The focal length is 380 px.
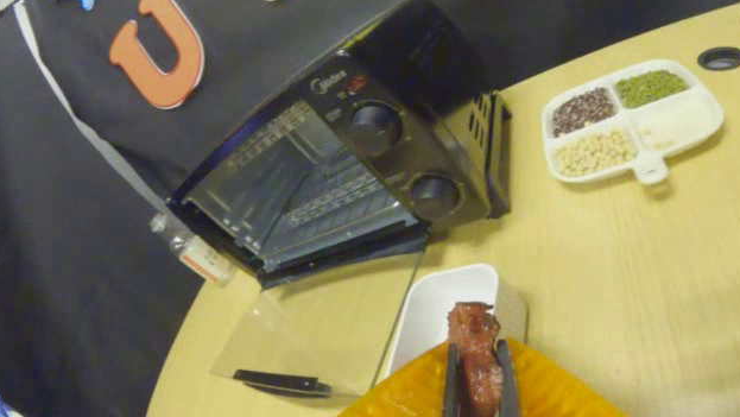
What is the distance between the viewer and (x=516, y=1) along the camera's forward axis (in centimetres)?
46.0

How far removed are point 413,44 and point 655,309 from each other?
0.289 meters

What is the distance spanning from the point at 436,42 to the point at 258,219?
1.095ft

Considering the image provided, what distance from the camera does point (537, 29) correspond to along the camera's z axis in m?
0.481

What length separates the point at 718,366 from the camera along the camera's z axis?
0.112 meters

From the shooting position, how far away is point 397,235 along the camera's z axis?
0.356 meters

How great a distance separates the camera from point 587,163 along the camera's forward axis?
26.8 cm

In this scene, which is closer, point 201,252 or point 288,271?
point 288,271

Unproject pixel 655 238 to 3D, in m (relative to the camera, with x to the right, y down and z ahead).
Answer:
(0.177, 0.024, 0.192)

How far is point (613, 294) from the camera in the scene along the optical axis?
0.627 feet

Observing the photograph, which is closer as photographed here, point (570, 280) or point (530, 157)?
point (570, 280)

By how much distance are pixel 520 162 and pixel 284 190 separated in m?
0.342

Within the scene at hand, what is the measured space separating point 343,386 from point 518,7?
59.6cm

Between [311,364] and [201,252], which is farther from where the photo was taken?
[201,252]

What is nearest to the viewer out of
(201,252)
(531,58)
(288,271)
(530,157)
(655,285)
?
(655,285)

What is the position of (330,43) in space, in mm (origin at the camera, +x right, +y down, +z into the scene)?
(-86, -322, 609)

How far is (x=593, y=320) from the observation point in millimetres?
190

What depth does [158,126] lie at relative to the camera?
33.34 inches

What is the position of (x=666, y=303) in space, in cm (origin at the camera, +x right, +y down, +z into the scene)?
(16.0, 6.5, 15.9)

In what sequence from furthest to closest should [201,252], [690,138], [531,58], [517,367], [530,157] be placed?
[201,252], [531,58], [530,157], [690,138], [517,367]

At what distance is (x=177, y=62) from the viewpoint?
0.717m

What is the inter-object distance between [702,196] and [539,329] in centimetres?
15.2

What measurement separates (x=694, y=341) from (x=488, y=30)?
1.795 feet
